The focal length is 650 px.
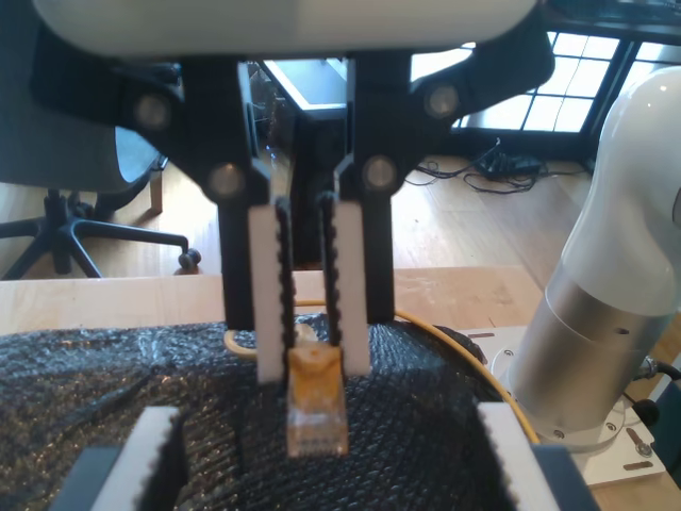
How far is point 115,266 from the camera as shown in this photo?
1.820 metres

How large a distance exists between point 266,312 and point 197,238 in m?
1.910

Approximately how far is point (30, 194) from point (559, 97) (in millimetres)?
2124

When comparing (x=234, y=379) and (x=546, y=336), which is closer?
(x=234, y=379)

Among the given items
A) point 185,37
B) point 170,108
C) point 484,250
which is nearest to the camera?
point 185,37

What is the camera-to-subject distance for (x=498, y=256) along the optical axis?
2.254 metres

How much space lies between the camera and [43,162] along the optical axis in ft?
3.882

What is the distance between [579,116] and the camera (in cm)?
292.7

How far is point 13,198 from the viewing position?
6.502ft

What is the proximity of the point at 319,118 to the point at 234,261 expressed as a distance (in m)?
1.534

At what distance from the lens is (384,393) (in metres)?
0.486

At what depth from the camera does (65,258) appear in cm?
164.6

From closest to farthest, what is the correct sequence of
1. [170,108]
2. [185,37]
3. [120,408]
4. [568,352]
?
1. [185,37]
2. [170,108]
3. [120,408]
4. [568,352]

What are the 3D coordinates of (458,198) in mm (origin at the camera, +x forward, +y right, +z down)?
(2520, 451, -240)

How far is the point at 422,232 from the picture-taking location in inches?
89.92

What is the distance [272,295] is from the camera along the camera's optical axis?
0.150m

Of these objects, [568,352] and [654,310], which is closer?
[654,310]

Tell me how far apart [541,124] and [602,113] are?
27.7 centimetres

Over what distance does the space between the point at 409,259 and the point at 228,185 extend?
2.020 meters

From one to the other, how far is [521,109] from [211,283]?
2.422 m

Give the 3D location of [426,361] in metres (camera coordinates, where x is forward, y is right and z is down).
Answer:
(0.525, 0.068, 0.082)

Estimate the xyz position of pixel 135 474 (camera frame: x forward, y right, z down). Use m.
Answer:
(0.109, -0.034, 0.035)

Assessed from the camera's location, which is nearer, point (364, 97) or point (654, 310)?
point (364, 97)
